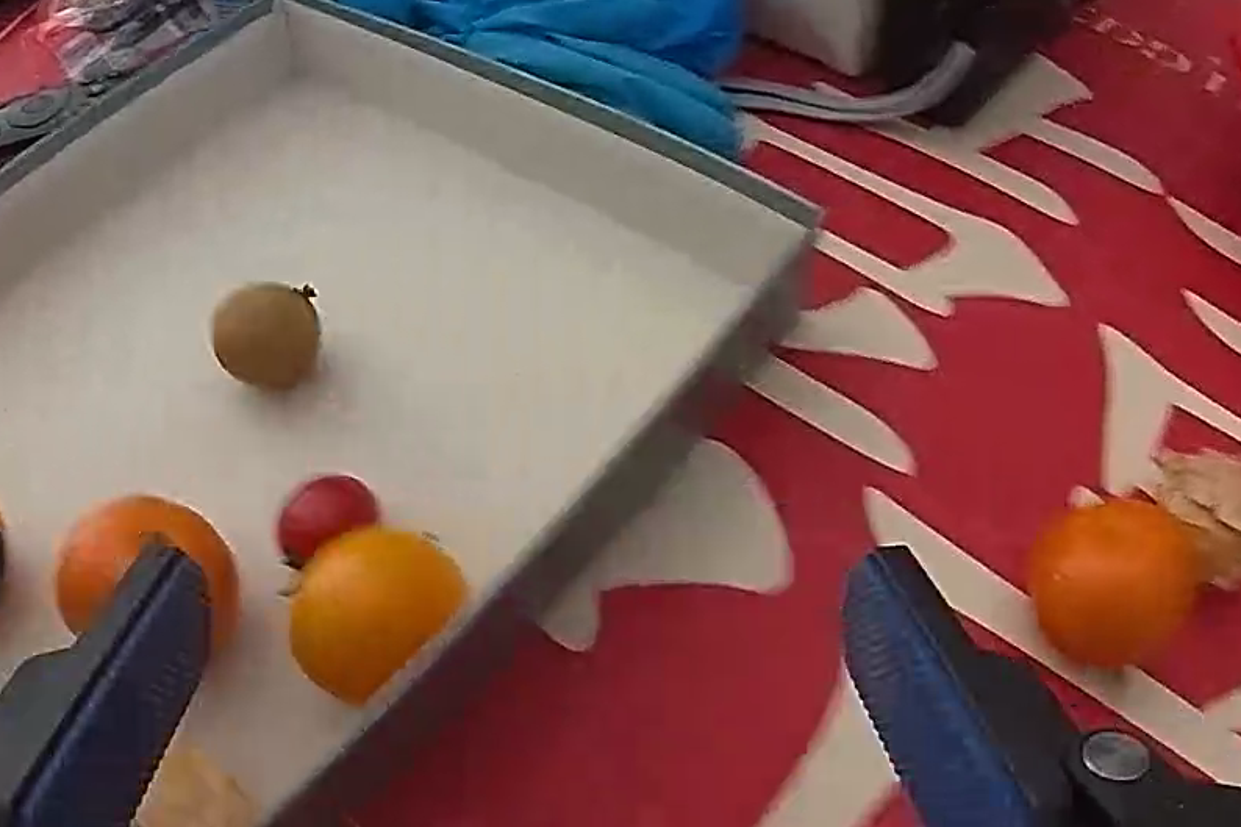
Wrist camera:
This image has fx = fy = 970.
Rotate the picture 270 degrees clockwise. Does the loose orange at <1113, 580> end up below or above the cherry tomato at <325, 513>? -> Above
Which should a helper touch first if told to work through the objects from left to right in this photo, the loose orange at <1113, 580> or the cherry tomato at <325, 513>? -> The cherry tomato
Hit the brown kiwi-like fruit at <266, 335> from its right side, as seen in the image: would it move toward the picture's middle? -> No
